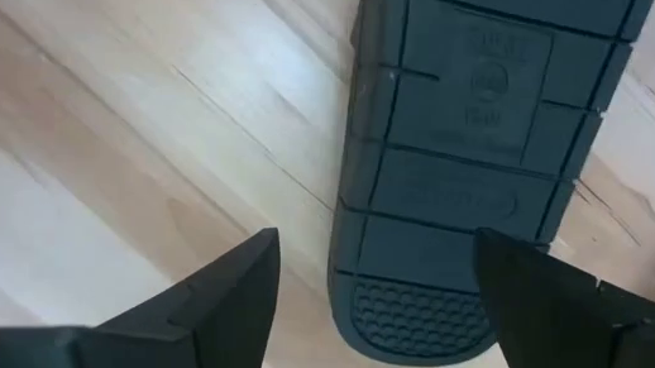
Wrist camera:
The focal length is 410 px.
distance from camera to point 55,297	16 centimeters
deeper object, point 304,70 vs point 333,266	point 304,70
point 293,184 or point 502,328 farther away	point 293,184
